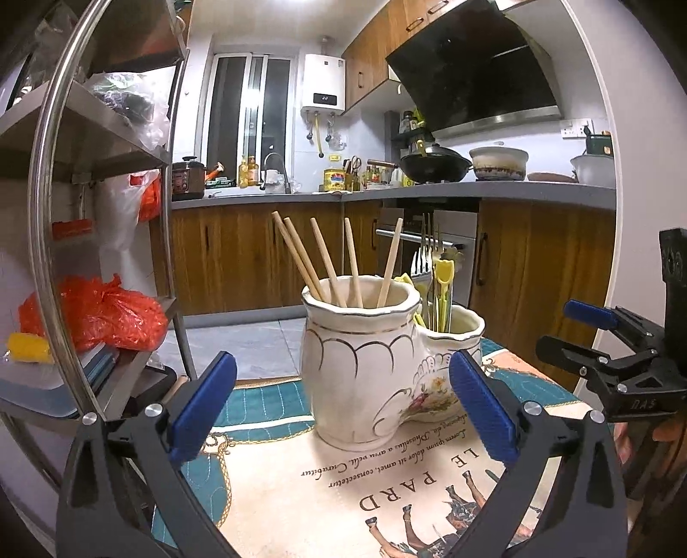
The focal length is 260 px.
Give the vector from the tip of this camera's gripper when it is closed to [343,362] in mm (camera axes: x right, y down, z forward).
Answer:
(2, 16, 31)

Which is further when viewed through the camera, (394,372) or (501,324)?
(501,324)

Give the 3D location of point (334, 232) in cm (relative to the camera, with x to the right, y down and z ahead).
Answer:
(-3.8, -31.2, 165.1)

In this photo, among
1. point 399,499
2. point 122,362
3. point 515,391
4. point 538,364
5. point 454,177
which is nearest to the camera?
point 399,499

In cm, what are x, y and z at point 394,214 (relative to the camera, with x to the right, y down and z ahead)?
(23.1, -28.8, 109.0)

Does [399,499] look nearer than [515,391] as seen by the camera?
Yes

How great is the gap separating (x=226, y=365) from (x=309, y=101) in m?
2.180

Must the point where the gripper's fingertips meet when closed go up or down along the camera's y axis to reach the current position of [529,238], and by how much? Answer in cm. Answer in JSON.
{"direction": "up", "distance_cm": 13.8}

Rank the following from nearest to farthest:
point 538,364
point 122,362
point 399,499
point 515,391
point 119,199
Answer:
point 399,499 < point 515,391 < point 122,362 < point 538,364 < point 119,199

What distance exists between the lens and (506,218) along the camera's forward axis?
57.0 cm

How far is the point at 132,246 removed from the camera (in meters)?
0.988

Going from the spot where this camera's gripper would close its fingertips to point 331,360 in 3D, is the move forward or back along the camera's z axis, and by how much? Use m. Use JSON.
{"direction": "forward", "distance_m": 0.035}

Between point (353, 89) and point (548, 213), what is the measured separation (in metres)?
1.840

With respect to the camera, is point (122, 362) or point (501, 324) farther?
point (501, 324)

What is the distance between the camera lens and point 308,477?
162 millimetres

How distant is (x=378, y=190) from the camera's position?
1.131 metres

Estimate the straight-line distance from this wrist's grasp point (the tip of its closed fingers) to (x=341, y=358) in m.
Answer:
0.035

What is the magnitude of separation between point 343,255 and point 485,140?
111.9cm

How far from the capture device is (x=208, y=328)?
1502mm

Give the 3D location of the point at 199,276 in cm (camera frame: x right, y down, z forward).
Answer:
(-83.8, -3.1, 142.2)

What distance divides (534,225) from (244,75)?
97.18 inches

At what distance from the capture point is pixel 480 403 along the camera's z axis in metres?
0.073

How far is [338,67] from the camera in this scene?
168.4 cm

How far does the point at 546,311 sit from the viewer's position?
0.474m

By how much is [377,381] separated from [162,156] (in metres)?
0.727

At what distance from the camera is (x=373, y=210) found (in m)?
1.262

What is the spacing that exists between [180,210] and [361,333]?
1523 mm
